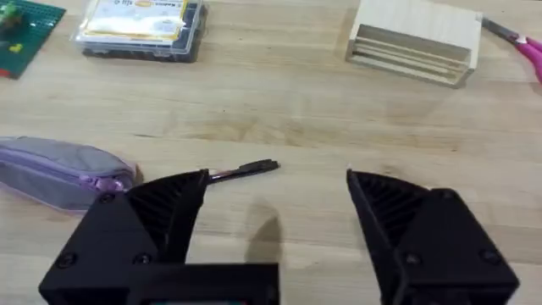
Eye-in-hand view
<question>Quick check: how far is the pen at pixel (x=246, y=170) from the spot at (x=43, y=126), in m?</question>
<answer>0.328 meters</answer>
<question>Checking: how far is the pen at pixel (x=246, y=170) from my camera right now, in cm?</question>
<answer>43.4 centimeters</answer>
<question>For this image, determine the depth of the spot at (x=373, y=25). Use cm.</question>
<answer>47.0 centimeters</answer>
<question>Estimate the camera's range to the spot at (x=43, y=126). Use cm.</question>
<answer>48.0 centimeters</answer>
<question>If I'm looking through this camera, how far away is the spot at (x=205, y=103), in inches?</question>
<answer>19.2 inches</answer>
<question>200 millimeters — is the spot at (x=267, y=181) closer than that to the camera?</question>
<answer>no</answer>
